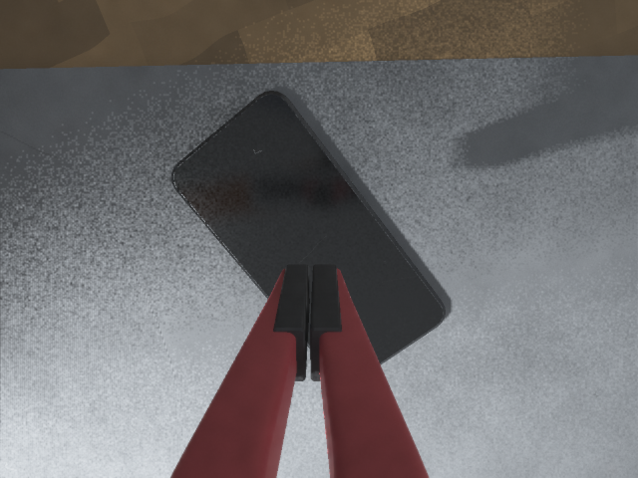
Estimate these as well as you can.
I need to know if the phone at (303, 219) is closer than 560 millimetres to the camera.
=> Yes.
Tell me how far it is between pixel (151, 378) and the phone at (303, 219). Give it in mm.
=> Roughly 133 millimetres in a straight line.
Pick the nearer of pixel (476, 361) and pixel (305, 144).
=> It looks like pixel (305, 144) is nearer.
